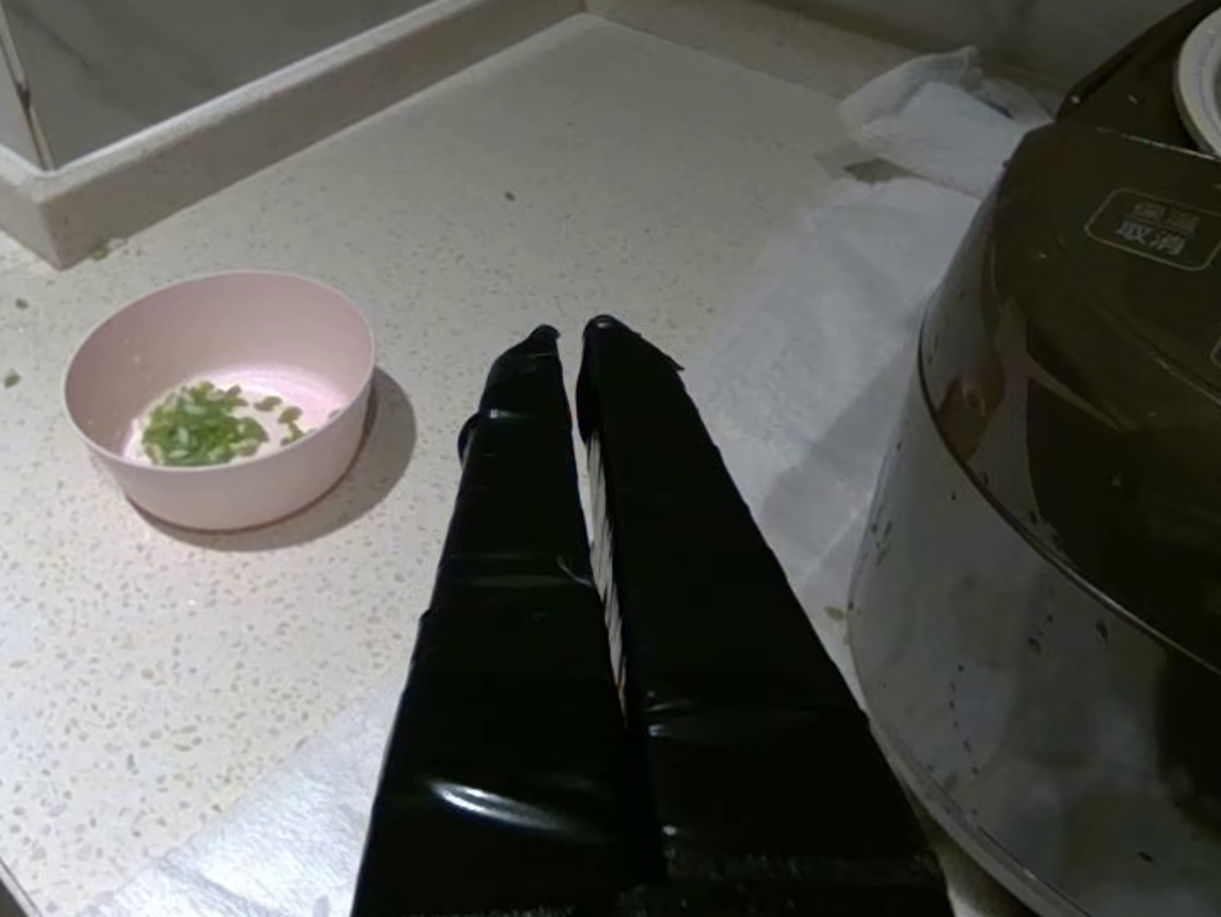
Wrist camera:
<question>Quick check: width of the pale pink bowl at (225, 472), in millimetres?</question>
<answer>About 116 millimetres</answer>
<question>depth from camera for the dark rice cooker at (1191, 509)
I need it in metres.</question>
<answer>About 0.176 metres</answer>
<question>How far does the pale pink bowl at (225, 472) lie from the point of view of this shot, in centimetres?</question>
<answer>About 37.8 centimetres</answer>
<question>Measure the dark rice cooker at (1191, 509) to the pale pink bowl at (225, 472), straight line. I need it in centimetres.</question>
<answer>About 28.8 centimetres</answer>
